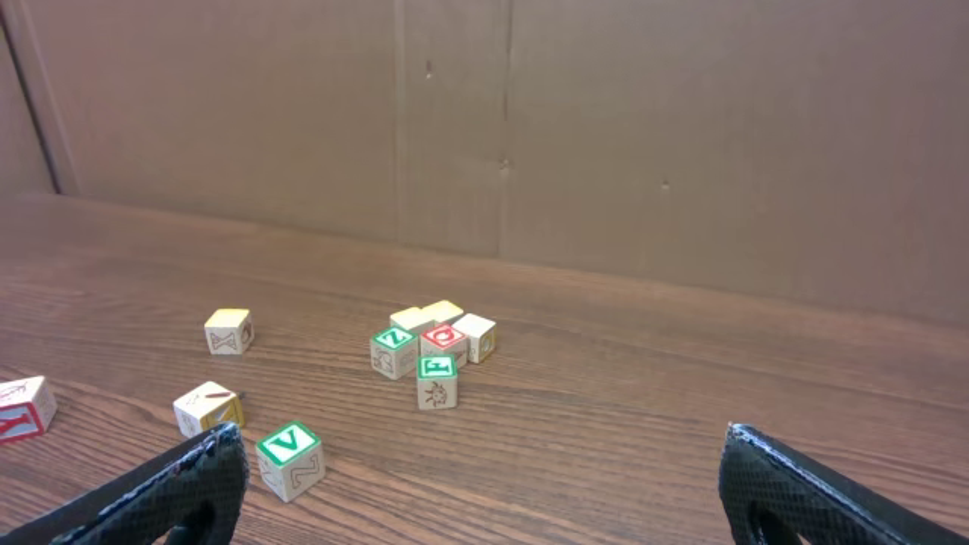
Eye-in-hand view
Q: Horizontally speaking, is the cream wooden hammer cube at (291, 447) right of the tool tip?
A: No.
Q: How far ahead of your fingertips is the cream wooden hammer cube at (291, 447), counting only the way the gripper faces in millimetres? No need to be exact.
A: Roughly 158mm.
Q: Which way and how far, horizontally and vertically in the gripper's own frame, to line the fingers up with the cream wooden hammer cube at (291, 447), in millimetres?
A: Left by 118mm; down by 155mm.
